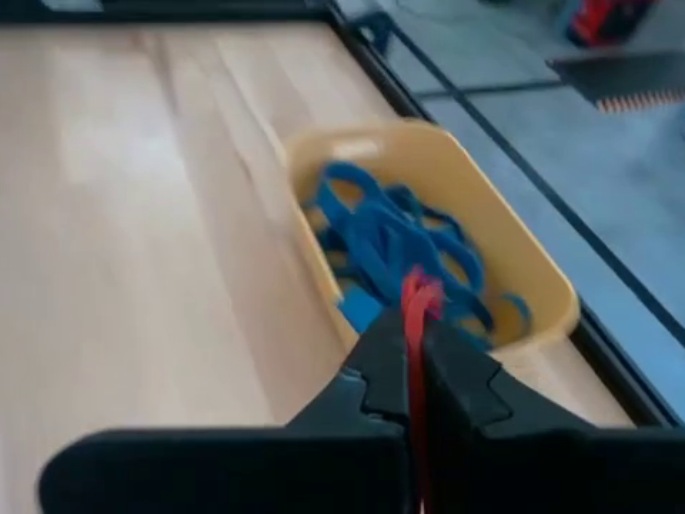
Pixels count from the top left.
[request] Which is nearer to the camera, would you say: the surface at [77, 270] or the surface at [621, 309]?
[reply] surface at [77, 270]
[request] Which is nearer to the camera, would you say: the surface at [53, 139] or the surface at [357, 446]?
[reply] surface at [357, 446]
[request] Which is nearer to the camera, would you say: the surface at [219, 304] or the surface at [678, 281]?
[reply] surface at [219, 304]
[request] Say how far the surface at [357, 446] is from the surface at [621, 79]. In millimetres, please. Digits only.
[reply] 3456
[request] i need the depth for the surface at [621, 79]
In millimetres, please. Digits only.
[reply] 2808
[request] What's the as-the-crow-flies distance from the surface at [53, 139] to the surface at [219, 304] in millimetres? Digits only.
[reply] 223
[request] what's the real distance the surface at [621, 309] to the surface at [678, 281]
In millimetres, please. Digits only.
[reply] 365
